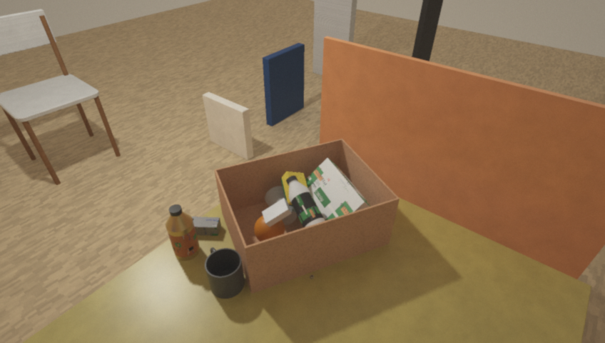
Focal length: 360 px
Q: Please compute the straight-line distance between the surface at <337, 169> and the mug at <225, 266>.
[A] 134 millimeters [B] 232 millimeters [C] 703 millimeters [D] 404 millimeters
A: [D] 404 millimeters
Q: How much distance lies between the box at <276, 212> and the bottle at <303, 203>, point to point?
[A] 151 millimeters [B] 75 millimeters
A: [B] 75 millimeters
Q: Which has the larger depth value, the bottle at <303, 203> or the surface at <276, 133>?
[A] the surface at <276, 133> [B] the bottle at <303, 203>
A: [A] the surface at <276, 133>
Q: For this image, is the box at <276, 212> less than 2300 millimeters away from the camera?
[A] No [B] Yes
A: [B] Yes
